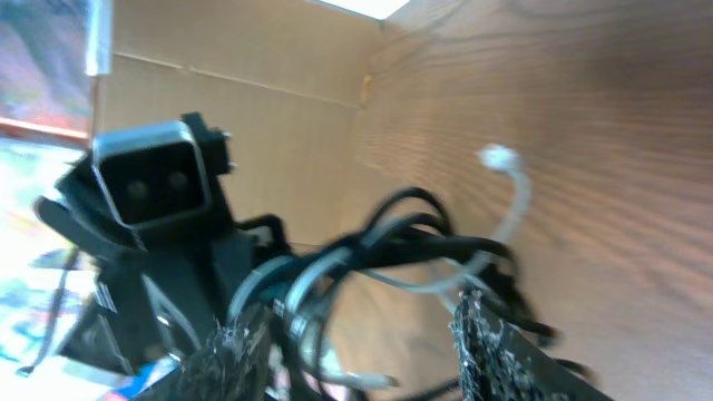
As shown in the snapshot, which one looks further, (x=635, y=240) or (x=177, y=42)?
(x=177, y=42)

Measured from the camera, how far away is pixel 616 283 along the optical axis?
0.26 metres

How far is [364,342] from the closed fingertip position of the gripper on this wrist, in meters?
0.64

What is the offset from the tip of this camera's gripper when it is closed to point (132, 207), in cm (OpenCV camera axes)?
(-10.4, -3.1, 7.5)

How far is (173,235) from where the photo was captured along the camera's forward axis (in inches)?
7.37

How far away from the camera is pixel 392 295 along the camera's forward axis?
605 mm

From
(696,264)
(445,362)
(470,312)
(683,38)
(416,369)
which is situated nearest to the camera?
(470,312)

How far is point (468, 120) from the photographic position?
0.47 metres

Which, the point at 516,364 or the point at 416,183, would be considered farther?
the point at 416,183

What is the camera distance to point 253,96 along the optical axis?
0.85 m

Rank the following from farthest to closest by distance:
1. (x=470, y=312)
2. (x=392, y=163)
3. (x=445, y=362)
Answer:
(x=392, y=163) → (x=445, y=362) → (x=470, y=312)

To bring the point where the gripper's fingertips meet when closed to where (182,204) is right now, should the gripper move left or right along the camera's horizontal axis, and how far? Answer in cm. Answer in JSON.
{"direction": "left", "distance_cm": 8.6}

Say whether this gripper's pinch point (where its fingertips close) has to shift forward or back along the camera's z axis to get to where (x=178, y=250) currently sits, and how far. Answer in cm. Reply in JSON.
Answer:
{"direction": "forward", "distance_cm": 9.0}

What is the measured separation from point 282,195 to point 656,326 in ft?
2.64

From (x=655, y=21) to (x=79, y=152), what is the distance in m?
1.00

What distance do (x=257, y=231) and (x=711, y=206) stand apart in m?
0.27

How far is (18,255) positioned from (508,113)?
107.6 centimetres

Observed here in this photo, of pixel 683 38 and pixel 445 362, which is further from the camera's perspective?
pixel 445 362

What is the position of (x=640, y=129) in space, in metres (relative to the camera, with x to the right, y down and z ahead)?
(0.208, -0.050, 0.259)

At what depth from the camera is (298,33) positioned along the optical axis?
0.84 metres

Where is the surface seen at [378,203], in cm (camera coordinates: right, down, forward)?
(5.0, 0.9, 72.5)

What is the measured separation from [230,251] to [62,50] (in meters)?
0.85

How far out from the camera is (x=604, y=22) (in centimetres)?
30.0

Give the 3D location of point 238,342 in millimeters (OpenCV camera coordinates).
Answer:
(-25, 31, 78)

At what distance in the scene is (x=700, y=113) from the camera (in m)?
0.23

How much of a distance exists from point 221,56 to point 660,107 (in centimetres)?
80.6

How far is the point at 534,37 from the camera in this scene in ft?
1.23
